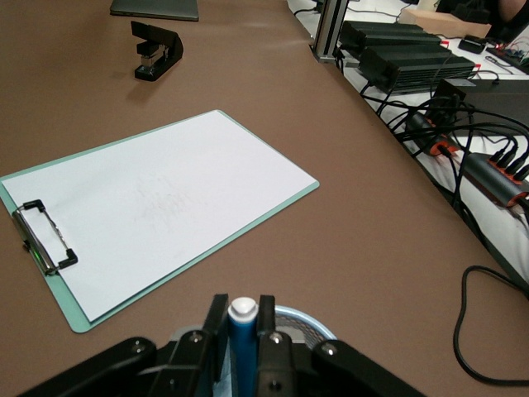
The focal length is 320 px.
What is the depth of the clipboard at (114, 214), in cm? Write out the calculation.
Real size ≈ 30.8 cm
Edge pixels: (35, 259), (256, 136)
Size in pixels = √((256 − 35)² + (259 − 136)²) = 253 px
Distance from the camera = focal length × real size / size in pixels = 320 × 30.8 / 253 = 39.0 cm
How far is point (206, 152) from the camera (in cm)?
43.4
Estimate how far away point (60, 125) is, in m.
0.434
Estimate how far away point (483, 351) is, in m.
0.287
